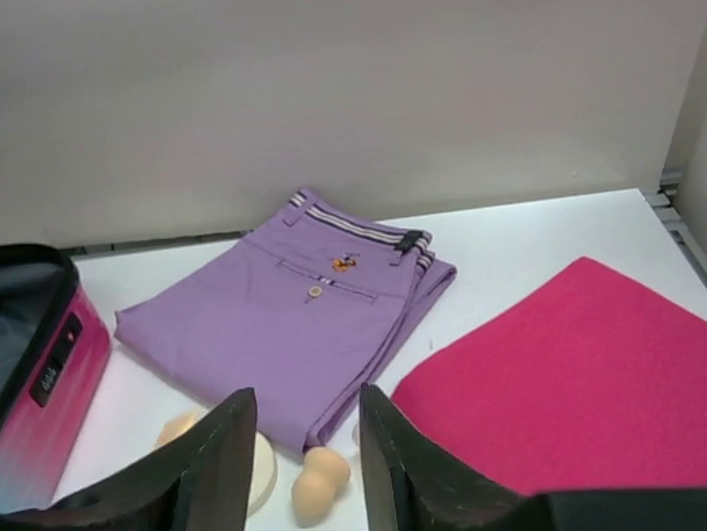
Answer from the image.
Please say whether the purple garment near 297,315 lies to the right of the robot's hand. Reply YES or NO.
NO
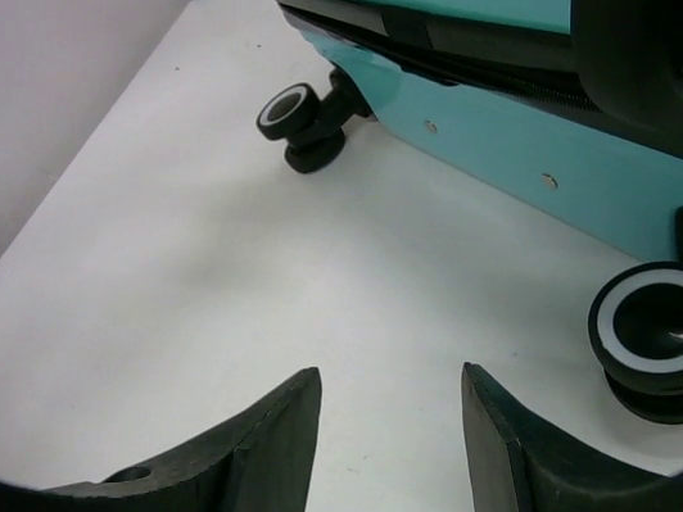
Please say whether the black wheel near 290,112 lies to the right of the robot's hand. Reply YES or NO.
NO
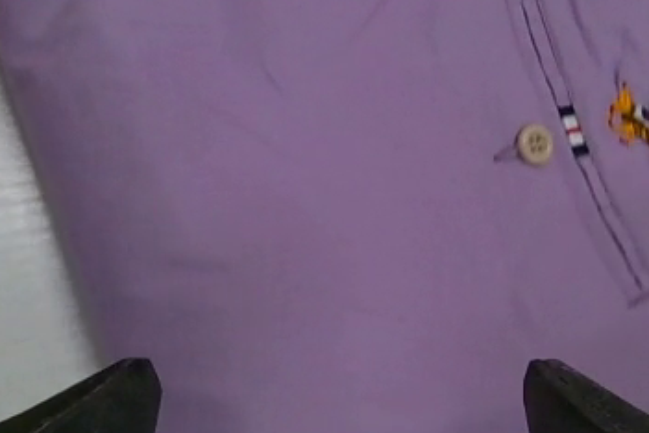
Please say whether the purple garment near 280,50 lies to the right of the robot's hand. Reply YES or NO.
NO
